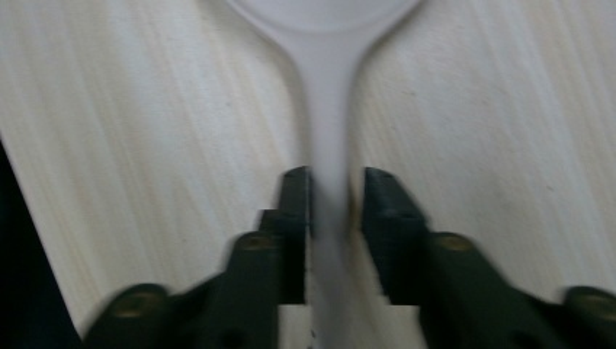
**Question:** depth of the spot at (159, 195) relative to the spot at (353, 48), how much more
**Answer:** 3.1cm

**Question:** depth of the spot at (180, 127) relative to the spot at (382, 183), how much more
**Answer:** 4.0cm

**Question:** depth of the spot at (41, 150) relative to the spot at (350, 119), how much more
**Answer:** 2.1cm

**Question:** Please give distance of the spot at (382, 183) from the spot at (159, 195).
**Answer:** 9.1cm

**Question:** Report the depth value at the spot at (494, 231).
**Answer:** 11.8cm

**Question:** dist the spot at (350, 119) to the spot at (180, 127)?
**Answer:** 6.8cm

